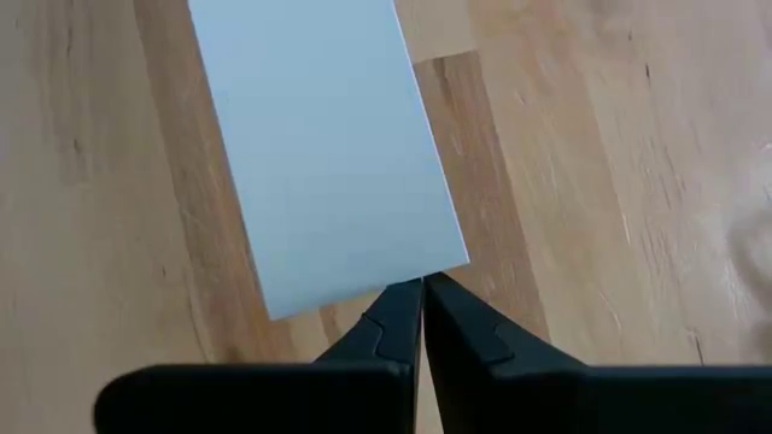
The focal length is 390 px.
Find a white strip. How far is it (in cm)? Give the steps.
Position in the image: (352, 223)
Edges: (229, 160), (422, 108)
Apparent size = √((422 − 229)² + (160 − 108)²) = 200 px
Physical size ≈ 4.6 cm
Depth = focal length × physical size / apparent size = 390 × 4.6 / 200 = 9.0 cm
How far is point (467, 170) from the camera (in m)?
0.16
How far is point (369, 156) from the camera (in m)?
0.09
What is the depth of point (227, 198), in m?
0.15
